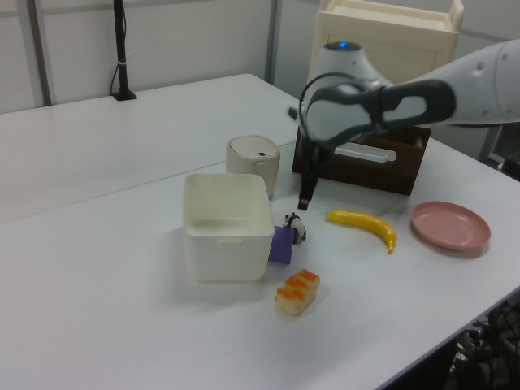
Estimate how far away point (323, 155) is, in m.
0.99
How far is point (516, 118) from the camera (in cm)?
66.2
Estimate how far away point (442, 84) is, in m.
0.68
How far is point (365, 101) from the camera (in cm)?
75.7
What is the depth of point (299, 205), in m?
1.06
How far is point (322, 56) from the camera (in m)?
0.89
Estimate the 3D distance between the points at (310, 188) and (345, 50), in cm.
27.8
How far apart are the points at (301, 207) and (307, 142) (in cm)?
14.6
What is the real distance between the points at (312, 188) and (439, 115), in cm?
35.1
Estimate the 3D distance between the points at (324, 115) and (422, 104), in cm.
16.1
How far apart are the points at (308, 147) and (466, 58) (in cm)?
36.8
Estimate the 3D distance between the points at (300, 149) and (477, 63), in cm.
41.2
